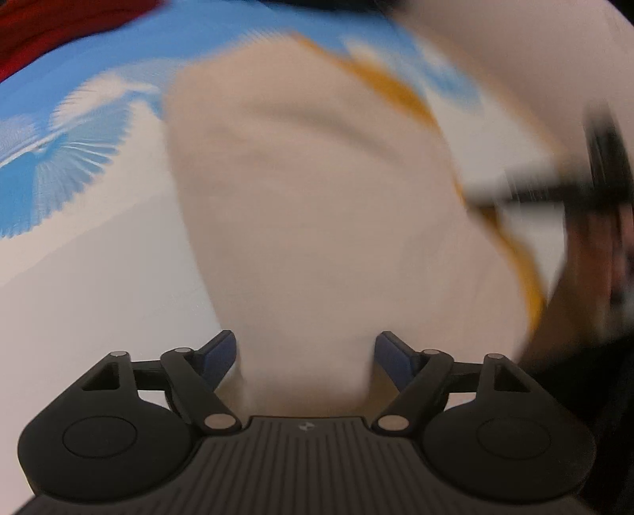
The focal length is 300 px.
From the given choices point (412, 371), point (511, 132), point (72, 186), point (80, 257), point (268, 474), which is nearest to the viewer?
point (268, 474)

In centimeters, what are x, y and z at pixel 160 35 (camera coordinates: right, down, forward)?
(-30.2, -46.8, 40.0)

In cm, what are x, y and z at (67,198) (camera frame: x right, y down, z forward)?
(-23.0, -6.3, 20.3)

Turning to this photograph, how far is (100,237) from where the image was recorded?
198mm

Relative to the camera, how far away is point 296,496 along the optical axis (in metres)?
0.039

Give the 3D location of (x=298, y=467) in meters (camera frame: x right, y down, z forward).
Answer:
(-0.002, 0.039, 0.047)

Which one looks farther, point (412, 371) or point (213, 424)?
point (412, 371)

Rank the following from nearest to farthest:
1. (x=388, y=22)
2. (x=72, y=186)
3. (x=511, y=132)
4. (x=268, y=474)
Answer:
1. (x=268, y=474)
2. (x=72, y=186)
3. (x=511, y=132)
4. (x=388, y=22)

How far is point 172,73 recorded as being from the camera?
0.340 meters

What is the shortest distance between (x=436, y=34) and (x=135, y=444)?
1.599m

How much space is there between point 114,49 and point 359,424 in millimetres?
665

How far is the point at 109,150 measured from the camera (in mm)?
241

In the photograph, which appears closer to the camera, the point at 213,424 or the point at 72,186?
the point at 213,424

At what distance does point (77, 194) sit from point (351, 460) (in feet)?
0.978

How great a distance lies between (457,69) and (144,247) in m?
0.975

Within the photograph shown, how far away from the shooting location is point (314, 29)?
0.546m

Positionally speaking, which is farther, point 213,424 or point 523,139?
point 523,139

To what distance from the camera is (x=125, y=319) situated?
179 mm

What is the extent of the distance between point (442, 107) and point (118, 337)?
2.090ft

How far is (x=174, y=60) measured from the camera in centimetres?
36.1

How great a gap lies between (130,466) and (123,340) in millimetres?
165

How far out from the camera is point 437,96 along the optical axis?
0.516 metres

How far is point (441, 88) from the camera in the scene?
21.57 inches
